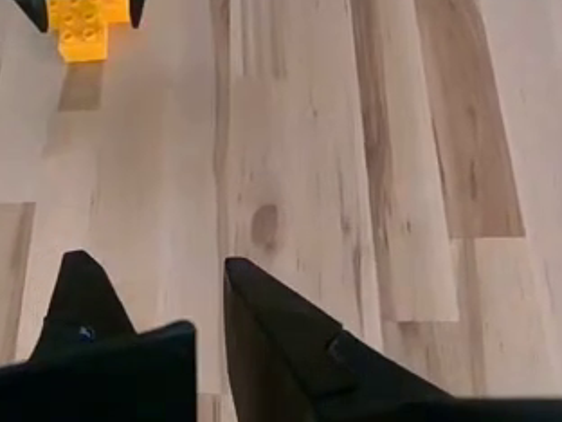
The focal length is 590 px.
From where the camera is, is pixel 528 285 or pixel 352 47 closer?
pixel 528 285

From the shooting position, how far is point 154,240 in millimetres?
370

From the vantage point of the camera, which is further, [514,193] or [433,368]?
[514,193]

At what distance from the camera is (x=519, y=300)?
0.364 m

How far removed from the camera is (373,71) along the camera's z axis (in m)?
0.414

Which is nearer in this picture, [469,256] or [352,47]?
[469,256]

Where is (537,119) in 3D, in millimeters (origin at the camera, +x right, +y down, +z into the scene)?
(160, -59, 403)

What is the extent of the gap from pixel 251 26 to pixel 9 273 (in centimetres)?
24.4

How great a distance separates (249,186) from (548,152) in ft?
0.611

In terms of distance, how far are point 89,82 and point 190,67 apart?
0.075 meters

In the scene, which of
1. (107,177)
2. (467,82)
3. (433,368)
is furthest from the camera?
(467,82)

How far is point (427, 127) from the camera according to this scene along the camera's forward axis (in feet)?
1.313

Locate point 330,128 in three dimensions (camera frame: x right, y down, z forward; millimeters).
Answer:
(31, -55, 399)

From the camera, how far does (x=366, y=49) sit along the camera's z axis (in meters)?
0.420

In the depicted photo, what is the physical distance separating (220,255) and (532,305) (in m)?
0.180

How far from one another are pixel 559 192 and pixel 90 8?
33.3cm

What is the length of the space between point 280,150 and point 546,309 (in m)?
0.179

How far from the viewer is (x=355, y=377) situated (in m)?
0.073

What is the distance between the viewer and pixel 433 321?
0.359 meters

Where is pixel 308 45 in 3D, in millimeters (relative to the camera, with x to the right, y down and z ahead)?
(18, -118, 421)

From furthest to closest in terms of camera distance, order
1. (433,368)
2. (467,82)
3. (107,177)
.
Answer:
1. (467,82)
2. (107,177)
3. (433,368)

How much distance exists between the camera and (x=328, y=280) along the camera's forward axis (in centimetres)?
36.5

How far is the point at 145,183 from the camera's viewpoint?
38.4 cm
